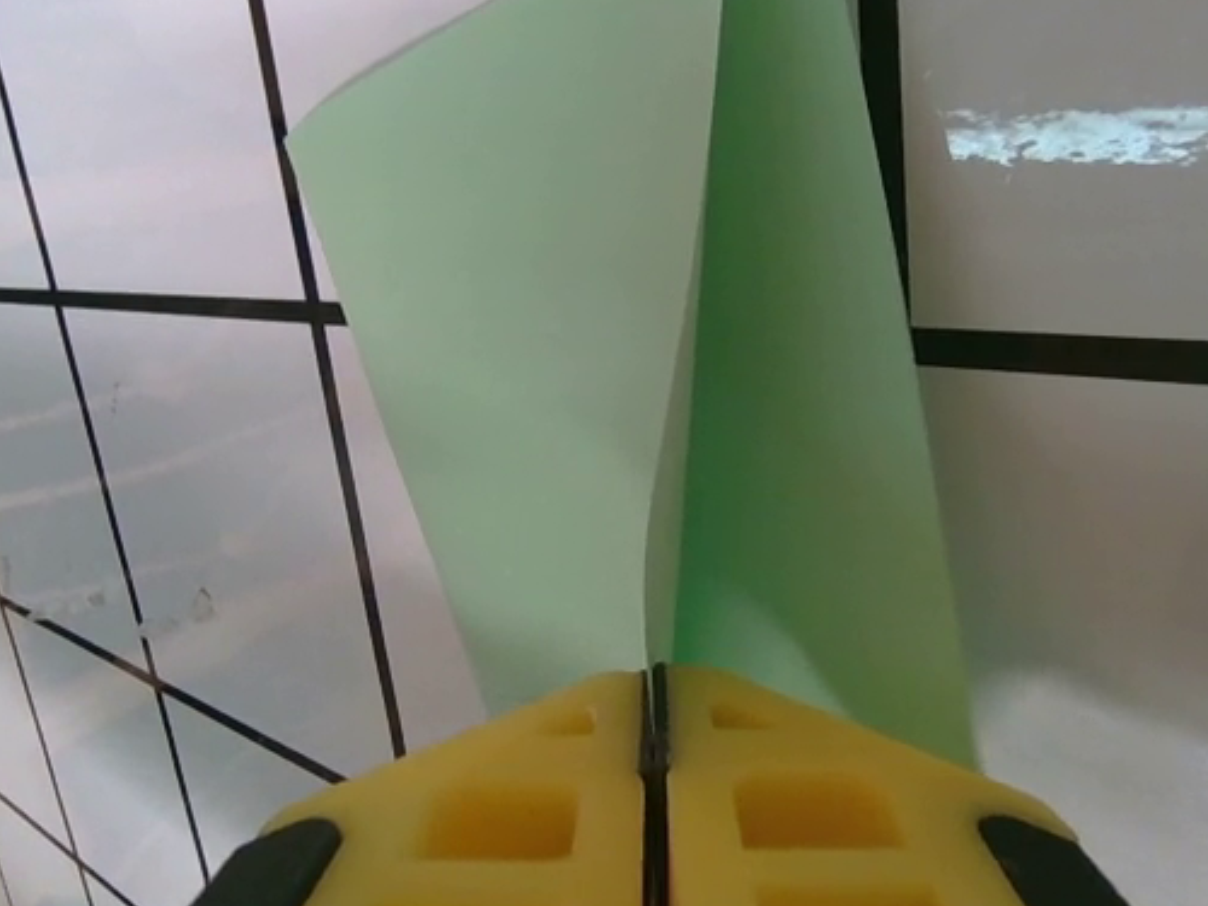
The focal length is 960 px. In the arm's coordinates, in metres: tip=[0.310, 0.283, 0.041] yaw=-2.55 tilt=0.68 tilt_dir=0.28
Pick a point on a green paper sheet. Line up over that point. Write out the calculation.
Green paper sheet: pixel (815, 593)
Where the gripper would land: (790, 606)
Error right in the image ≈ 0.003 m
Error up in the image ≈ 0.003 m
Image right, in the arm's axes = (cos(yaw), sin(yaw)) = (cos(-2.55), sin(-2.55)) = (-0.830, -0.558)
Image up, in the arm's axes = (-sin(yaw), cos(yaw)) = (0.558, -0.830)
Move = error right × image right + error up × image up = 0.003 × (-0.830, -0.558) + 0.003 × (0.558, -0.830) = (-0.001, -0.004) m
New position = tip + move = (0.310, 0.283) + (-0.001, -0.004) = (0.309, 0.279) m
Distance to move = √((-0.001)² + (-0.004)²) = 0.004 m
Lined up before the move (within 0.02 m)? 0.004 < 0.02, so yes
